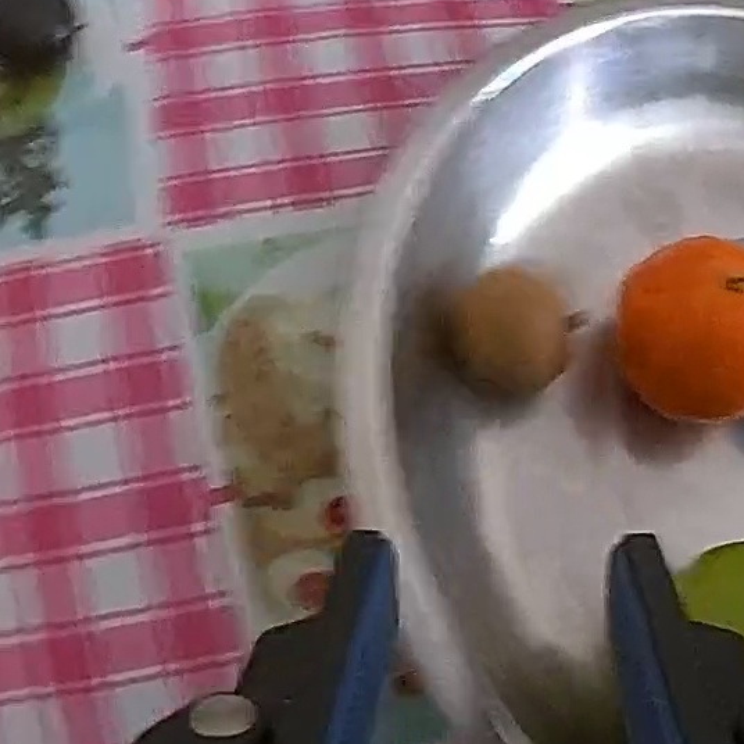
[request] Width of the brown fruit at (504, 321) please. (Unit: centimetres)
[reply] Around 2.5cm, I'd say.
